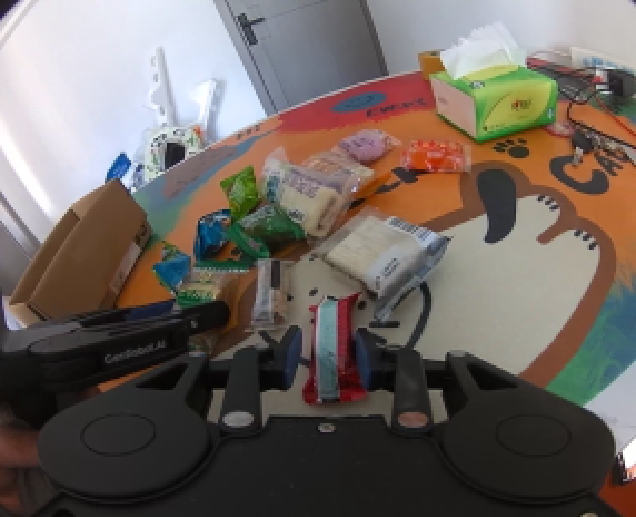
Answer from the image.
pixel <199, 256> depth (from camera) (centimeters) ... 26.4
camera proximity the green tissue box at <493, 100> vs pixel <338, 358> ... pixel <338, 358>
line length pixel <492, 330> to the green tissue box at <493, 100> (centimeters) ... 22.5
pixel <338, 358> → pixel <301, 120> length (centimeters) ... 43.7
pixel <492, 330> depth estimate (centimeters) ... 14.6
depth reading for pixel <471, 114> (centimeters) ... 24.7
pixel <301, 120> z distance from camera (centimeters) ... 46.0
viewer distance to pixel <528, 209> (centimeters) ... 19.1
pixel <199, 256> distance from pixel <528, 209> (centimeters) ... 28.9
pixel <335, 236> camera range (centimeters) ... 20.3
